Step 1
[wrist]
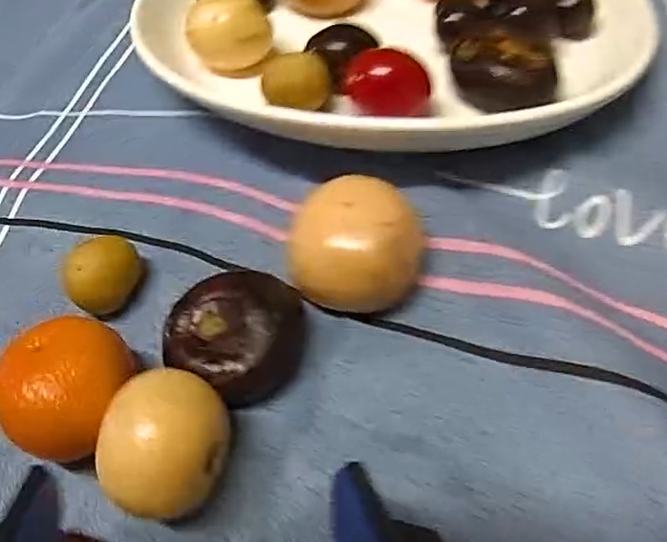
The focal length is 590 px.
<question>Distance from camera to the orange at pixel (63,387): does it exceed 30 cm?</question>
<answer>No</answer>
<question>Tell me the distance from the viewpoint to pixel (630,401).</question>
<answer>15.0 cm</answer>
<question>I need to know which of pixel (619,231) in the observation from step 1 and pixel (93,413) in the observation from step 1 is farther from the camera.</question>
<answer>Pixel (619,231) in the observation from step 1</answer>
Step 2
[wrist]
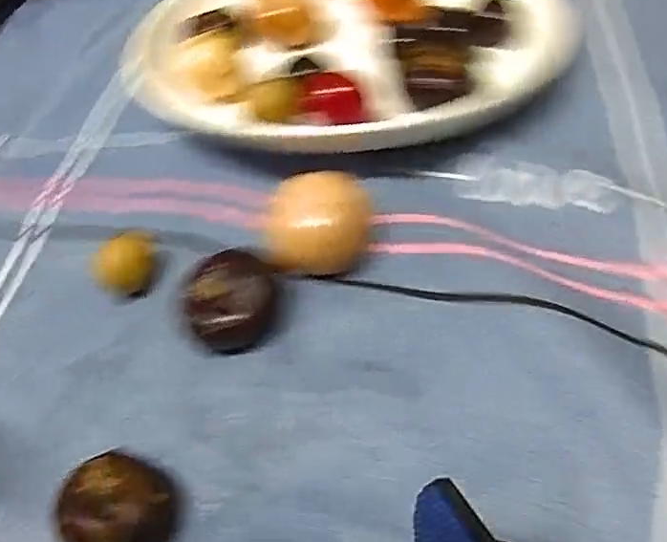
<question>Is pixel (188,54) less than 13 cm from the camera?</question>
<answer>No</answer>
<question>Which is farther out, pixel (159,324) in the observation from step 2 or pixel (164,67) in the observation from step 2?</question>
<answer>Pixel (164,67) in the observation from step 2</answer>
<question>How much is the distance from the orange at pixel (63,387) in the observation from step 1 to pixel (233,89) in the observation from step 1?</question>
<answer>15.4 cm</answer>
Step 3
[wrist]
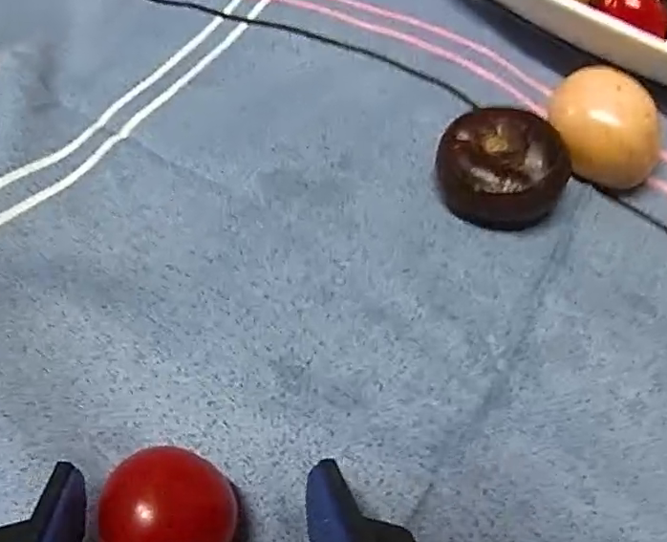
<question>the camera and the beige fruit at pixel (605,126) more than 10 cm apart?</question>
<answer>Yes</answer>
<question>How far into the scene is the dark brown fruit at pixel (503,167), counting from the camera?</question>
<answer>16.9 cm</answer>
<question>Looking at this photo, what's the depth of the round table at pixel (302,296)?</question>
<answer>16.4 cm</answer>
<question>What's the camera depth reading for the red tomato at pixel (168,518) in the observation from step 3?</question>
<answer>10.5 cm</answer>
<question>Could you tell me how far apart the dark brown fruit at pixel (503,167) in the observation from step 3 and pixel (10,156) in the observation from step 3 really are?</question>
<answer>17.0 cm</answer>
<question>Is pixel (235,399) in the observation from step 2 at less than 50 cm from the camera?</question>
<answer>Yes</answer>
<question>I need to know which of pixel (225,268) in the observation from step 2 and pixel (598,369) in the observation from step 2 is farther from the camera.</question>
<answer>Pixel (225,268) in the observation from step 2</answer>
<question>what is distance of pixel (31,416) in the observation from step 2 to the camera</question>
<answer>21.6 cm</answer>
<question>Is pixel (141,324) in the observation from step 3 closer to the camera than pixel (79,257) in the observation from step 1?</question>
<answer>Yes</answer>
